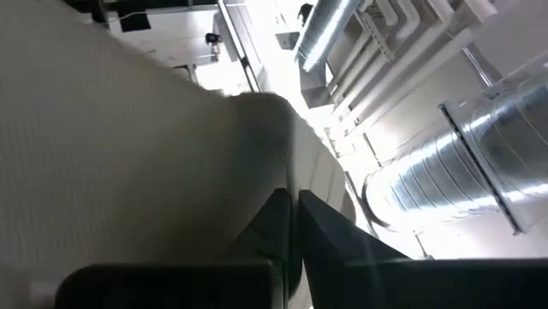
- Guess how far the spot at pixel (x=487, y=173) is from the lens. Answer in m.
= 1.357
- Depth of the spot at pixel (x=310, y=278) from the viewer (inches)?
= 3.4
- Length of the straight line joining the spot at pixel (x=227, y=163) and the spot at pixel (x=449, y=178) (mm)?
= 1775
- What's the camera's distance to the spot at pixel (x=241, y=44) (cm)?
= 332.2
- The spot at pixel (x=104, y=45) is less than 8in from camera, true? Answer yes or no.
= Yes
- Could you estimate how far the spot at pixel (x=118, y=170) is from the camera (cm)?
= 10.0
